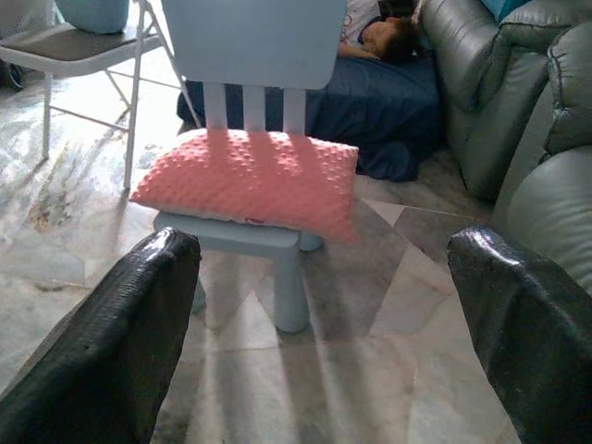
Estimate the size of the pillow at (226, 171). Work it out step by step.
Real span ~ 38.1 cm
Opposite edges: (157, 160), (352, 193)
Apparent span = sqrt((352 - 157)**2 + (193 - 160)**2) = 198 px
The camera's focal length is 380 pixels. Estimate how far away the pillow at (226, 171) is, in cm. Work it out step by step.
Distance from the camera = focal length * real span / apparent span = 380 * 38.1 / 198 = 73.1 cm
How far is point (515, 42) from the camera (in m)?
0.842
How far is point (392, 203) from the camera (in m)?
1.133
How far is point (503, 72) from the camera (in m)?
0.896
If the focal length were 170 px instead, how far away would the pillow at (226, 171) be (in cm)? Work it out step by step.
Distance from the camera = focal length * real span / apparent span = 170 * 38.1 / 198 = 32.7 cm
